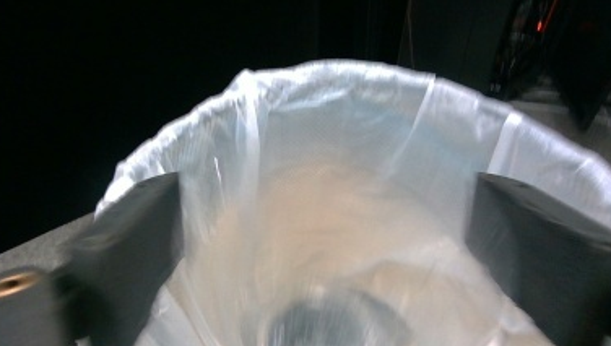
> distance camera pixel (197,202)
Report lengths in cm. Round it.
23 cm or so.
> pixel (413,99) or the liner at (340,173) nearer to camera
Pixel (413,99) is closer.
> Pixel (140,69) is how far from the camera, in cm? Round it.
Close to 97 cm.
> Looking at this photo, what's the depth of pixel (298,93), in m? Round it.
Roughly 0.24 m.
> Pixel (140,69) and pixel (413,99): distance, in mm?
Around 938 mm, point to point.
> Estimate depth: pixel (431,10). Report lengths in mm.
1353 mm or so.
